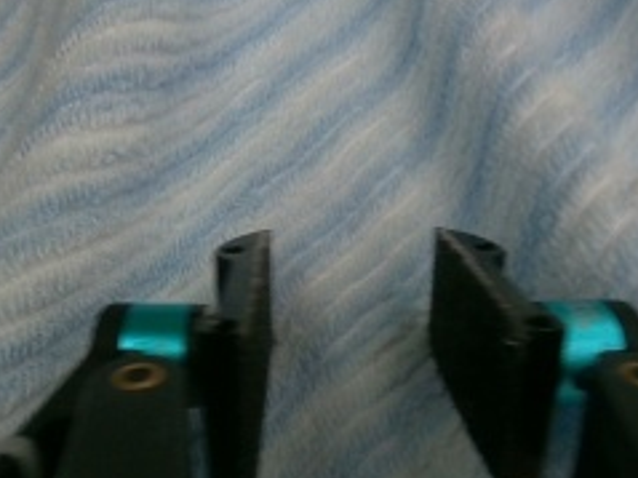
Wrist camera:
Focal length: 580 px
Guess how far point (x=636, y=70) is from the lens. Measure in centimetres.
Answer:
~14.7 cm
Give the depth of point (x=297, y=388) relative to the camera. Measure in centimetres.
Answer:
~10.6 cm
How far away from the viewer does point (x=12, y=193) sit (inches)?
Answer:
~4.8 in
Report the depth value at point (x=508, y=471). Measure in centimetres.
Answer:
~7.3 cm
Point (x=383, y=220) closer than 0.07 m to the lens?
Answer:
no
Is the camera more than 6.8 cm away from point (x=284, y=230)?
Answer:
yes
